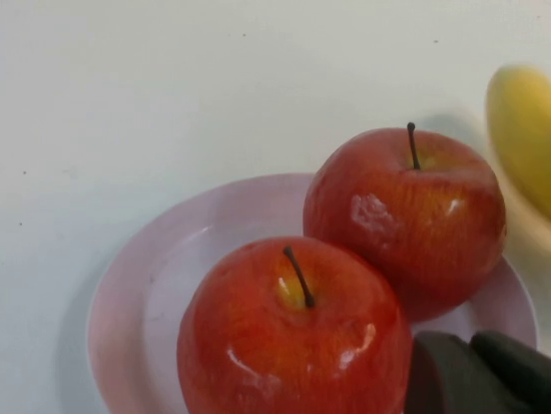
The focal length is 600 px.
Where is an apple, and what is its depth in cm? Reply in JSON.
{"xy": [412, 200], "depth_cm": 22.2}
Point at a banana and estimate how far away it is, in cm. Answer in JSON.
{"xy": [518, 92], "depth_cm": 31.9}
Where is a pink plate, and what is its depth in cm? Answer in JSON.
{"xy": [146, 288], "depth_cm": 30.4}
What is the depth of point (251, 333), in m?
0.18
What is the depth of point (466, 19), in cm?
50.5
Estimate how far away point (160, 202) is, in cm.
36.5
